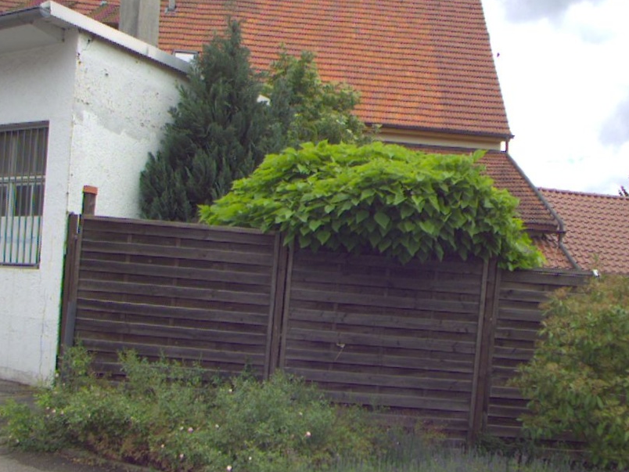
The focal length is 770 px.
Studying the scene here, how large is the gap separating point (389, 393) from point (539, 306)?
1534 mm

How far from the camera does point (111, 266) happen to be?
6.88m

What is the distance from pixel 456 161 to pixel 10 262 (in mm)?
6396

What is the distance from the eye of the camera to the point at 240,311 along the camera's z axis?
682 centimetres

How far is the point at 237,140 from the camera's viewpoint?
10.7m

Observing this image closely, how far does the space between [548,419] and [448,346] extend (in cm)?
128

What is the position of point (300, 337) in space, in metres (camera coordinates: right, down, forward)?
(-0.13, 0.87, 6.79)

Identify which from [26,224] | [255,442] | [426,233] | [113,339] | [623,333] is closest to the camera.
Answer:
[623,333]

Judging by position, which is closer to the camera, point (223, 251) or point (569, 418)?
point (569, 418)

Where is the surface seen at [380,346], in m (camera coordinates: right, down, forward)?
(0.59, 0.95, 6.83)

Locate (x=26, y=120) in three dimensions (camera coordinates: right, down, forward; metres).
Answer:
(-3.66, -1.38, 10.13)

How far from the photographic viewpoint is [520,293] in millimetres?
6865

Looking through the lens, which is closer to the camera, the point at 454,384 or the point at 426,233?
the point at 426,233

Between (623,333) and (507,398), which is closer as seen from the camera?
(623,333)

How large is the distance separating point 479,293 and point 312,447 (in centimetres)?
213

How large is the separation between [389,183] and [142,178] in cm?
517

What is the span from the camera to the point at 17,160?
10.3 m

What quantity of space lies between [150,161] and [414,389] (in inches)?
219

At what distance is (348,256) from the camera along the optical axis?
6922 mm

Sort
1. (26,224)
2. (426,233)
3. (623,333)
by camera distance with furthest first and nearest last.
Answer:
1. (26,224)
2. (426,233)
3. (623,333)

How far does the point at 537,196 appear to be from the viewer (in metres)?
21.3

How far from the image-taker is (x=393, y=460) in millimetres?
6000

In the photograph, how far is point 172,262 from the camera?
6904 millimetres
